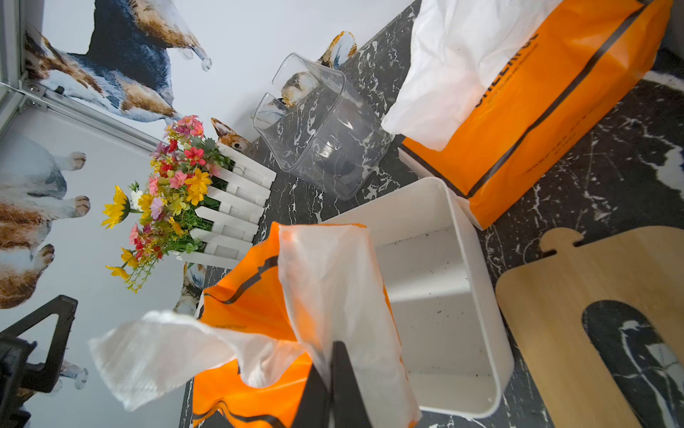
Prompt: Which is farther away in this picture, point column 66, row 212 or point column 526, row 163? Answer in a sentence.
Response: Point column 66, row 212, it's more distant.

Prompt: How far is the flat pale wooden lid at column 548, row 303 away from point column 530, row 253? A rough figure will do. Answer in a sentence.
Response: I get 4 centimeters.

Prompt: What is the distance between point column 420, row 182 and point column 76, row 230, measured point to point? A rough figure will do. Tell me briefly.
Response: Looks like 70 centimeters.

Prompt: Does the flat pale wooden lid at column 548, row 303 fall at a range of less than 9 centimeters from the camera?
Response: Nope

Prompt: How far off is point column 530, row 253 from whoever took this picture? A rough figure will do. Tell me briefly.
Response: Close to 20 centimeters.

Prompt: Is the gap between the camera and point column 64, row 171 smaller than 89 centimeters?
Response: Yep

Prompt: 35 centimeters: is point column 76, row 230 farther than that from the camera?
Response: Yep

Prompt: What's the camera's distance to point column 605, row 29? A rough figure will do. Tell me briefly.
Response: 15 centimeters.

